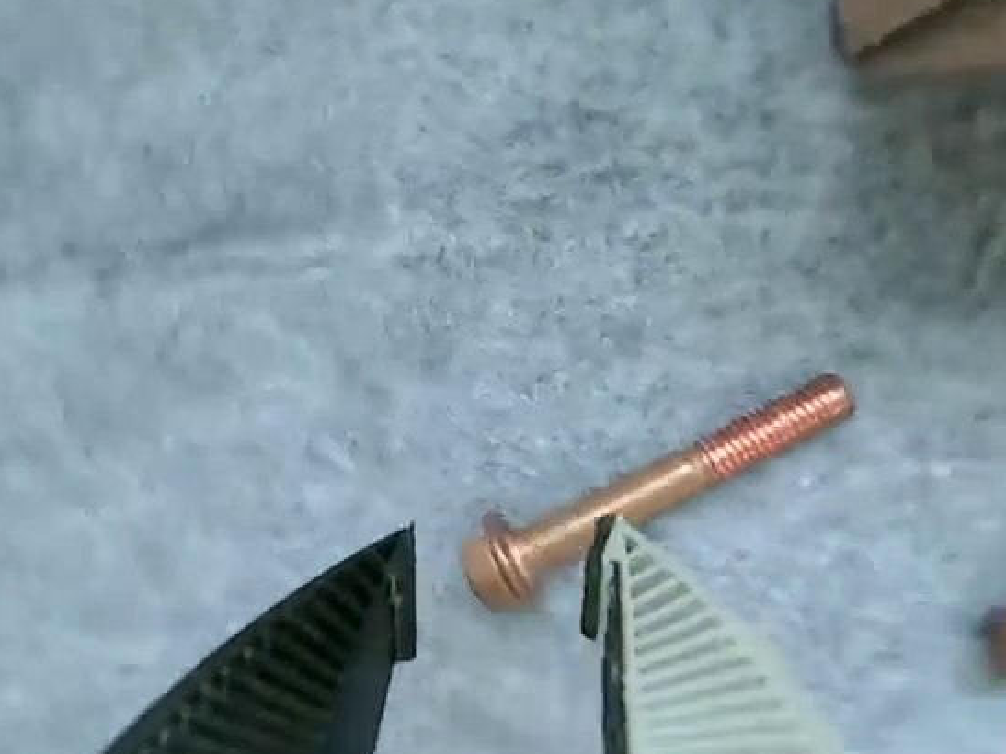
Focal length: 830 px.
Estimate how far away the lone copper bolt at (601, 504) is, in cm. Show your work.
Physical span ≈ 7.2 cm
Edge pixels: (470, 581), (827, 373)
Apparent span = √((827 − 470)² + (581 − 373)²) = 413 px
Depth = focal length × physical span ÷ apparent span = 830 × 7.2 ÷ 413 = 14.5 cm
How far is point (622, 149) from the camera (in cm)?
13.5
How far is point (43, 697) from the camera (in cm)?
17.6
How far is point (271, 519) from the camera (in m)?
0.160
